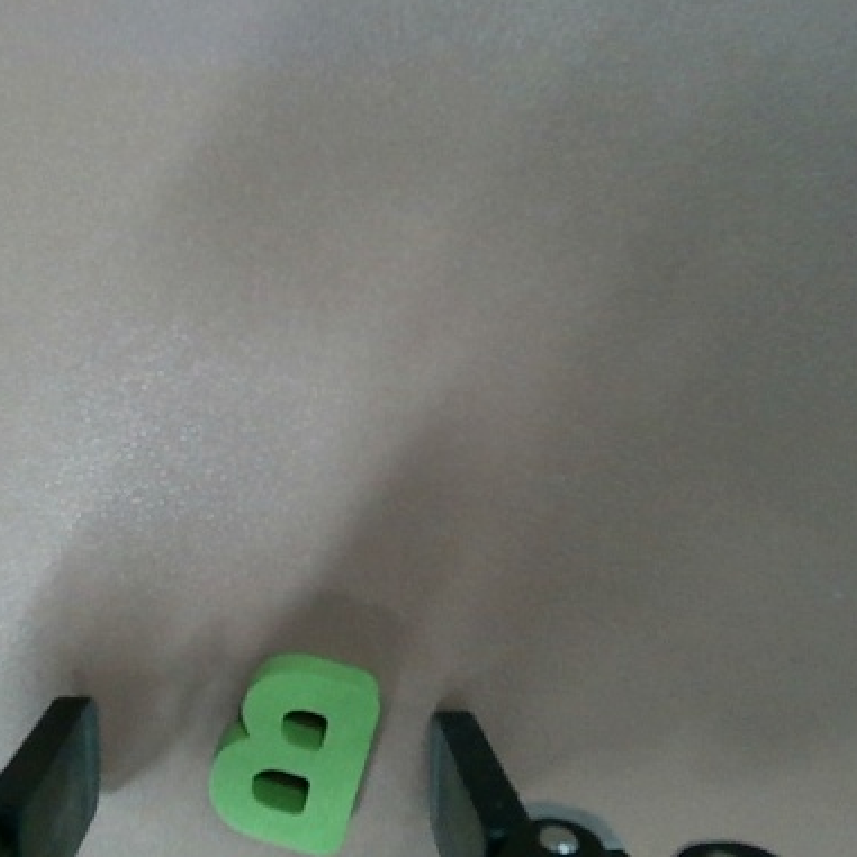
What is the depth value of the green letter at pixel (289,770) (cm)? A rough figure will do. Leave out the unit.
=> 15
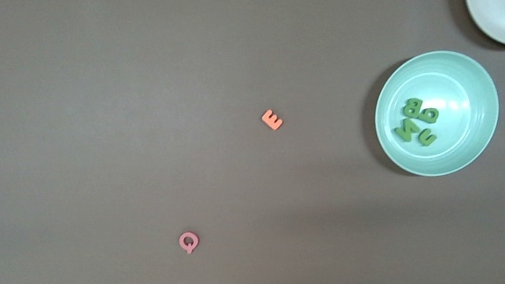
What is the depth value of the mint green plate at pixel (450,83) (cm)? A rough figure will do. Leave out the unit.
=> 56
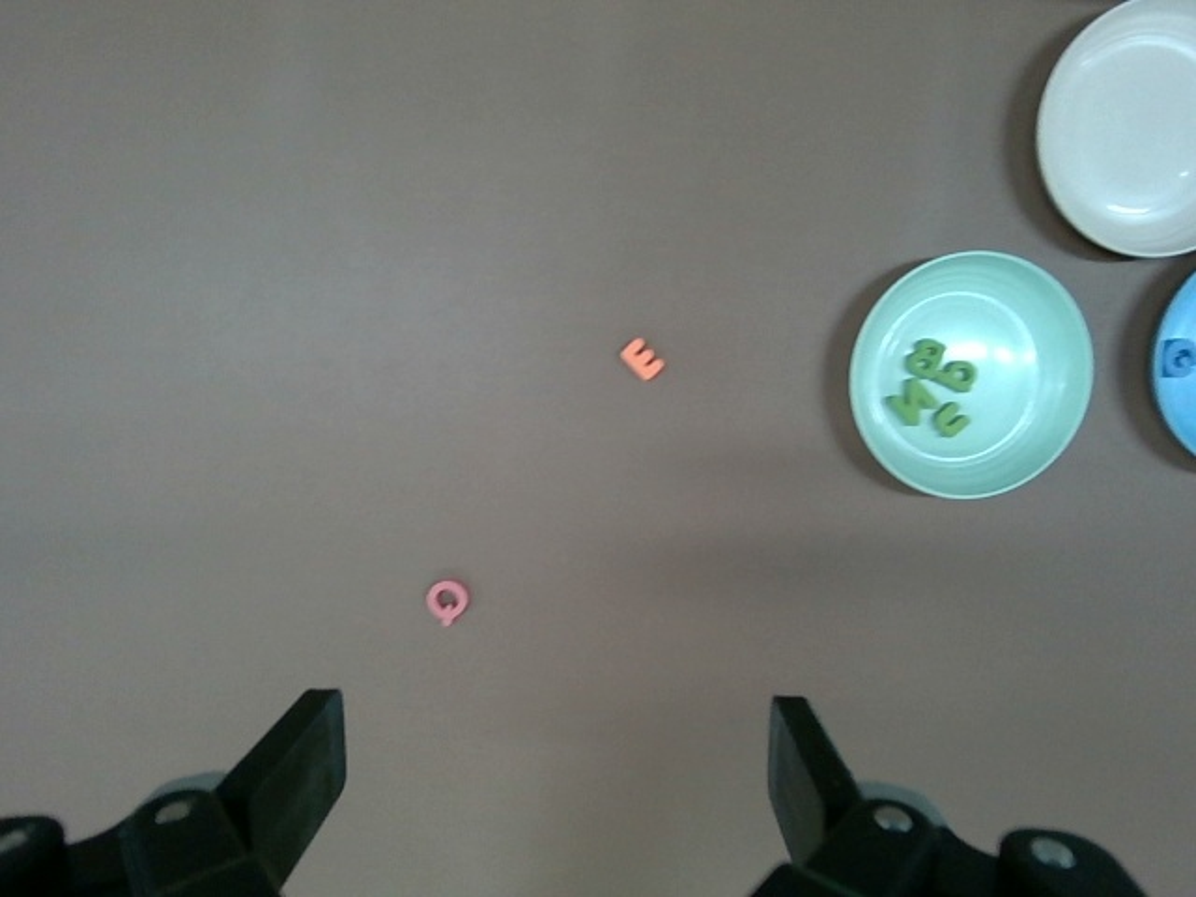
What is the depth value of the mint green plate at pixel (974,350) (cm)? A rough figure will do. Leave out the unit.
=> 60
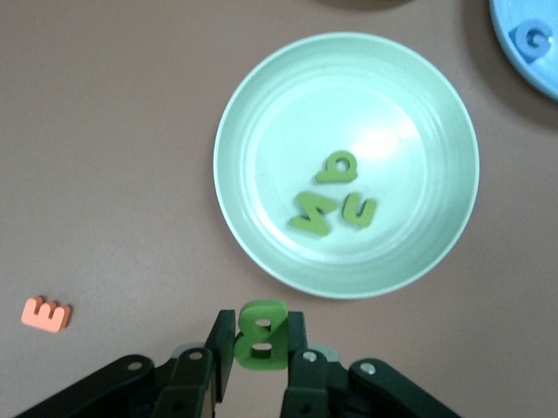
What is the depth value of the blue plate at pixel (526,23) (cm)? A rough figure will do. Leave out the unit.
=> 27
